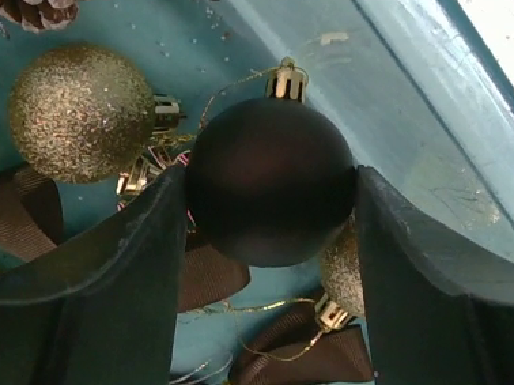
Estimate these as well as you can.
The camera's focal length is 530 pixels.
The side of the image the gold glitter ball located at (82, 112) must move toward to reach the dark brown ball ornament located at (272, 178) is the right.
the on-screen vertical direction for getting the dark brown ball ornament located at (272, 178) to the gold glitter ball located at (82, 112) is up
